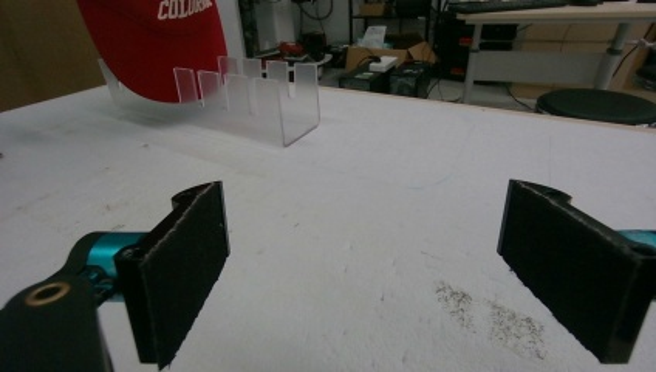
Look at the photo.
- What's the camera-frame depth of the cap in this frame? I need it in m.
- 0.352 meters
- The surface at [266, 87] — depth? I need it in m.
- 0.305 meters
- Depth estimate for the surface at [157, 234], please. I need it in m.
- 0.070 meters
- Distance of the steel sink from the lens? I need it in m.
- I don't see any steel sink in this image.
